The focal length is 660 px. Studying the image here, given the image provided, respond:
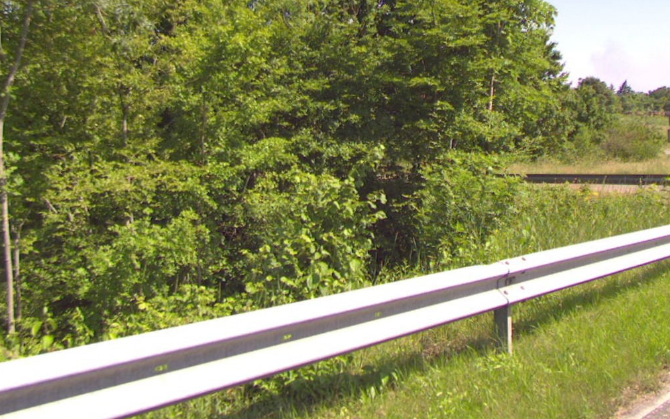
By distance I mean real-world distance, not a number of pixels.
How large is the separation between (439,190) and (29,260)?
7.18 metres

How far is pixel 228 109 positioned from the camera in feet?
41.4

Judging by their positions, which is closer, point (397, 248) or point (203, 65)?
point (203, 65)

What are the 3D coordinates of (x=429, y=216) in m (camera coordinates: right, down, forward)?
(1.40, 0.08, 10.15)

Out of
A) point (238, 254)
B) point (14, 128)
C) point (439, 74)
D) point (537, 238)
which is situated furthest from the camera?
point (439, 74)

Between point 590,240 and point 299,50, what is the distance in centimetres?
756

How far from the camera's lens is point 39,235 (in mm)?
9732

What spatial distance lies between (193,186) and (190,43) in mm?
2135

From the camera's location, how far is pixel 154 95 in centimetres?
1100

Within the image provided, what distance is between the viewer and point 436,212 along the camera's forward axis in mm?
10202

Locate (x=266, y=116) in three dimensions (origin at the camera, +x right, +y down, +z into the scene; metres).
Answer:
(-1.21, -1.55, 11.26)

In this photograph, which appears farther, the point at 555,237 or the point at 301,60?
the point at 301,60

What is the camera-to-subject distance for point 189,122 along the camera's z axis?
10.8m

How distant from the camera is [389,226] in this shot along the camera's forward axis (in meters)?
16.3

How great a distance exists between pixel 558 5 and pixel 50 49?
1097cm

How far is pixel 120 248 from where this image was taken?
8.01 m

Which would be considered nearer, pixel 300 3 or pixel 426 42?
pixel 426 42

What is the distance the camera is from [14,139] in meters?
9.85

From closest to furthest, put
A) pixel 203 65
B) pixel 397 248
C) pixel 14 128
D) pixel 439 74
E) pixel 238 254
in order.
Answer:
pixel 14 128 → pixel 203 65 → pixel 238 254 → pixel 439 74 → pixel 397 248

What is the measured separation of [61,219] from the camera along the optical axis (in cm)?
894

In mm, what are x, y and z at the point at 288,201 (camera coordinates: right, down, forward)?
(-759, -133, 10587)

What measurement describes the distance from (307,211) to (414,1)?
275 inches

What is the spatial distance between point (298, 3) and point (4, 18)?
32.7ft
